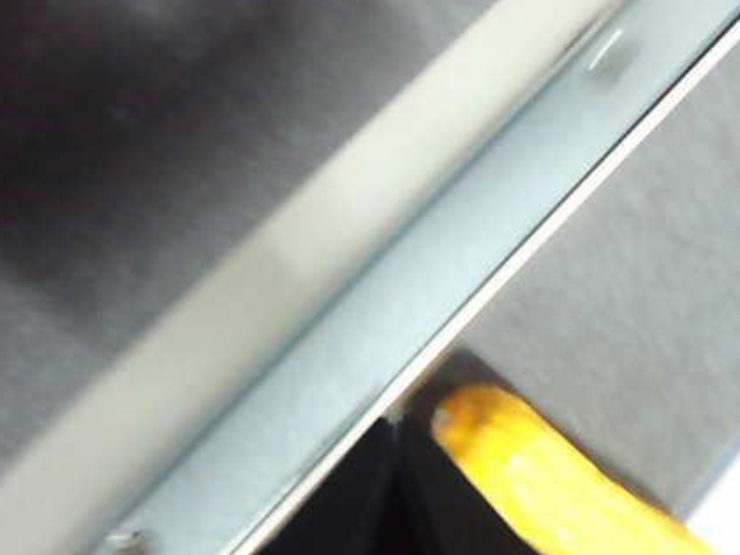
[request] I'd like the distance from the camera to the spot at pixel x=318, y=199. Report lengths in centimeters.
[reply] 26
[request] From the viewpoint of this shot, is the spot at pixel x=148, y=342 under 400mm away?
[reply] yes
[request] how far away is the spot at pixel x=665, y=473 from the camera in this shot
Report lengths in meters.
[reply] 0.30
